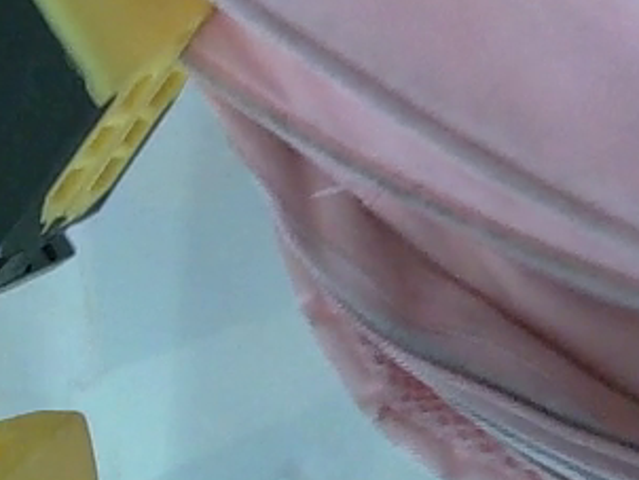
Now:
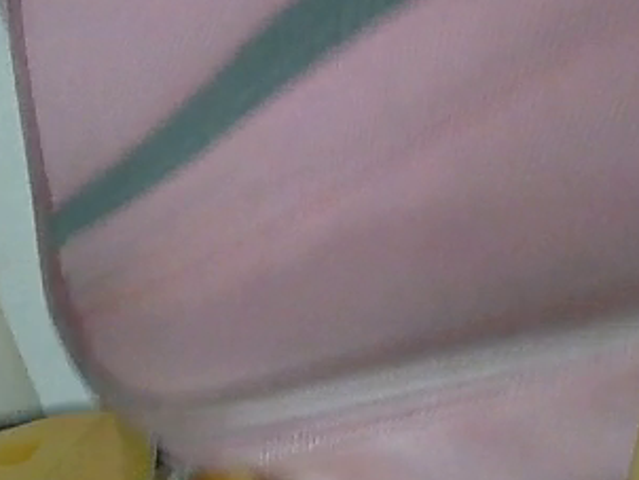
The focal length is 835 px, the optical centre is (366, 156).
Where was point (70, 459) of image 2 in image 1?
on the gripper
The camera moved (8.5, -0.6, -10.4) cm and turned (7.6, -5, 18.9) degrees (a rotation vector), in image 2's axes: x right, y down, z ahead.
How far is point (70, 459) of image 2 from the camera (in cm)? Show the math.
Match in image 1: it moves with the camera, so can't triangulate
Depth by eye: about 8.0 cm
